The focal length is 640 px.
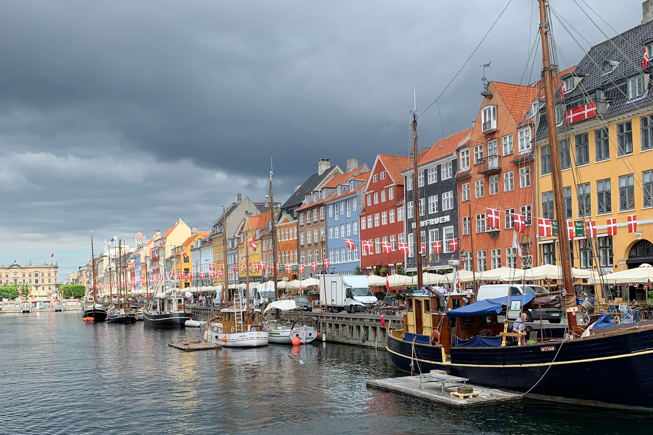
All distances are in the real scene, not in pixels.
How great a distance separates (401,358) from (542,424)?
11048mm

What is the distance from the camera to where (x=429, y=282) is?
157 feet

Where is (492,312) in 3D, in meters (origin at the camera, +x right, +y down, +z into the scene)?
(7.17, 4.13, 27.62)

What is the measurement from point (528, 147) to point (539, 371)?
32043mm

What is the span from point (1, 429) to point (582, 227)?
31.5 meters

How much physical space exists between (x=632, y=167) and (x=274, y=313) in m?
39.1

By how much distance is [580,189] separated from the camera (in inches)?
1909

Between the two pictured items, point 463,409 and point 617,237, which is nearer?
point 463,409

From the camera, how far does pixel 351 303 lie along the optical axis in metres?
56.8

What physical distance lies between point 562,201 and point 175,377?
24.1 meters

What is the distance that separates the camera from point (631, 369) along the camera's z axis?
2089cm

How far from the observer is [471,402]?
933 inches

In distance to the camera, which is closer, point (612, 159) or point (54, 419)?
point (54, 419)

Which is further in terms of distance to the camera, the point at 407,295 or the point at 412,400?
the point at 407,295

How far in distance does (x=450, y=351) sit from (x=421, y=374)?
1606mm

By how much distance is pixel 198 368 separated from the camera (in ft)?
133

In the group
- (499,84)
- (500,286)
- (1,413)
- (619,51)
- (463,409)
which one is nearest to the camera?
(463,409)

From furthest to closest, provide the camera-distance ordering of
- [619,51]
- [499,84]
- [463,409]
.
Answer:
1. [499,84]
2. [619,51]
3. [463,409]

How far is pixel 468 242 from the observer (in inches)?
2335

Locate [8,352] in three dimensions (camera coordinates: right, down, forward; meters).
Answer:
(-28.59, 12.14, 57.44)

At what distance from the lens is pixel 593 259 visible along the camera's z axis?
147ft

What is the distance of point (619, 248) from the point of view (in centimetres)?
4328

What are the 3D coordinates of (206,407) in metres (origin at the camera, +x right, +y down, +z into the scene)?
(-5.23, 8.28, 27.89)
